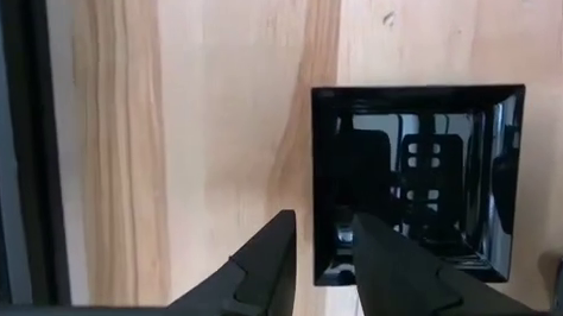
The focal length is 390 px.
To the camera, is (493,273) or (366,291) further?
(493,273)

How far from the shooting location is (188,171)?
134mm

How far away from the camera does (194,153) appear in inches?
5.24

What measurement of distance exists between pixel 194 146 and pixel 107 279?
6.0 cm

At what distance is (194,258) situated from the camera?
0.139 meters

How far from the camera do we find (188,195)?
13.5cm

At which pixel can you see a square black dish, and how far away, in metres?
(418,179), 0.117 metres

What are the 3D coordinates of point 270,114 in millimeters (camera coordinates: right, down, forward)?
(-4, -14, 130)

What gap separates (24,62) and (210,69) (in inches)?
2.19

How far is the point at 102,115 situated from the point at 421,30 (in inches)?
4.31

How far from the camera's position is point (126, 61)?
0.424ft

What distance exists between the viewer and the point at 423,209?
0.387 feet

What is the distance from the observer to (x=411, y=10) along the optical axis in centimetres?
12.2

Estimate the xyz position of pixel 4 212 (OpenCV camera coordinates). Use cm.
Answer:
(-8.6, 1.7, 12.2)

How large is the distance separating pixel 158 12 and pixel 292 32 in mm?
44

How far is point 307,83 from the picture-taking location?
0.128 m

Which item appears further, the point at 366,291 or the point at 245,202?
the point at 245,202
